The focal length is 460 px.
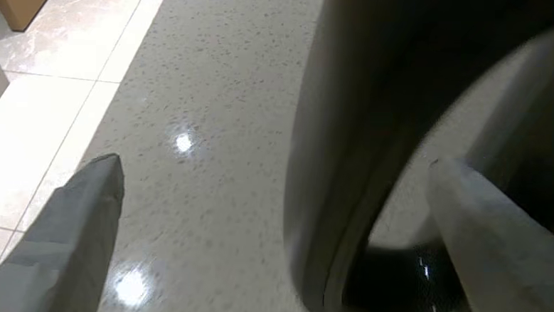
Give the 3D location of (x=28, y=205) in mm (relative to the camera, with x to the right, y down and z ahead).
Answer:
(-741, 146, 1299)

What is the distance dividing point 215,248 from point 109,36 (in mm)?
1723

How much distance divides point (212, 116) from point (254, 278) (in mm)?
123

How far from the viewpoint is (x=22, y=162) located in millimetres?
1394

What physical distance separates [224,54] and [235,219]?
0.480 feet

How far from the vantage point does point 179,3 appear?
1.309 feet

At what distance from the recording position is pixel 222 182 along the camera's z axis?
11.22 inches

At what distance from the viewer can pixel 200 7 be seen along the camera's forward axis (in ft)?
1.298

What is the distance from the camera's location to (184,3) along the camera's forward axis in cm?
39.9

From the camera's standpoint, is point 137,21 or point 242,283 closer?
point 242,283

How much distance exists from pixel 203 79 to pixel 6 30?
185.0cm

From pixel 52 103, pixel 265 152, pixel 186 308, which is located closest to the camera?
pixel 186 308

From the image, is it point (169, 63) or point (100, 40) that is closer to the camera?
point (169, 63)

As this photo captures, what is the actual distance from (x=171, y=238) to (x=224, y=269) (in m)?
0.037

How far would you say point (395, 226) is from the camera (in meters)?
0.270

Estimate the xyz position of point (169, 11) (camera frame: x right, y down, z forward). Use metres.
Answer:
(-0.092, -0.121, 0.392)

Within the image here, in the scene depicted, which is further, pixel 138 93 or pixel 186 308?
pixel 138 93

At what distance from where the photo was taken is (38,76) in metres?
1.639

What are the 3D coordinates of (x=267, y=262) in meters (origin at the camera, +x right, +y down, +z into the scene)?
(-0.006, 0.059, 0.254)

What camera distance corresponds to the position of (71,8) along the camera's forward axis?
189.1 centimetres

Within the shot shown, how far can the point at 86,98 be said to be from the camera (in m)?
1.570

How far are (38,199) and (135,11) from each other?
92.2 cm

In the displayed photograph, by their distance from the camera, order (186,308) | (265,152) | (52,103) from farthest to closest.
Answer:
(52,103) > (265,152) > (186,308)
